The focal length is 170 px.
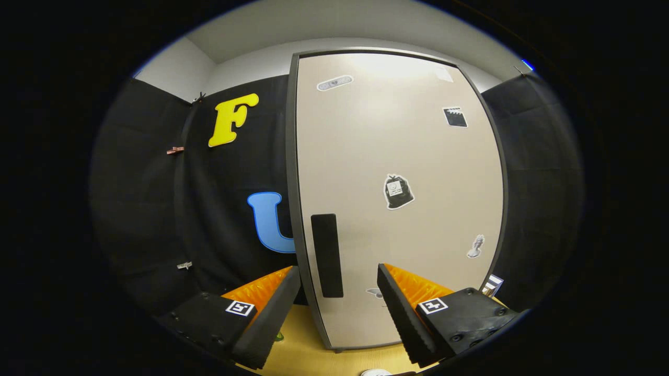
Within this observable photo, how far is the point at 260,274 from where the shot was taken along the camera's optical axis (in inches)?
26.69

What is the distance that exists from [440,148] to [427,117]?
0.06 metres

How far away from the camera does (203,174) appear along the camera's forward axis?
0.66m

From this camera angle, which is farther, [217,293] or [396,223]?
[217,293]

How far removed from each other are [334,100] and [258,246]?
0.72m

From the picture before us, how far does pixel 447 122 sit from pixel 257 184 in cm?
71.3

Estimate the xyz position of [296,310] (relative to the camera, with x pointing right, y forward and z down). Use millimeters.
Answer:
(-180, 550, 563)

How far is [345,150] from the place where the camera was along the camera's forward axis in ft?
0.73

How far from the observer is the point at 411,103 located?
21.0cm

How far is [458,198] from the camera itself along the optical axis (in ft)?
0.68

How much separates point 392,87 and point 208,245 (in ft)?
3.32

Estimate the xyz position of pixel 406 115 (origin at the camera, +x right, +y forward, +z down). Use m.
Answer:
(0.099, 0.212, -0.133)

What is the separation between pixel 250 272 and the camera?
26.64 inches

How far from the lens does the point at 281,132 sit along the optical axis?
0.68 m

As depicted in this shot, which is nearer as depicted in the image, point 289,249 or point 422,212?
point 422,212

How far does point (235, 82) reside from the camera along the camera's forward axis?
0.65 metres

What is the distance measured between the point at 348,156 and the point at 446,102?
0.21m

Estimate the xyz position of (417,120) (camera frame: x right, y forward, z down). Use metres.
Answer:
(0.116, 0.211, -0.125)

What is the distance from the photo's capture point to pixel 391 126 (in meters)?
0.21

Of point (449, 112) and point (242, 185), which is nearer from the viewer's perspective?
point (449, 112)

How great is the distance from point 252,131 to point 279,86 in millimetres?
310
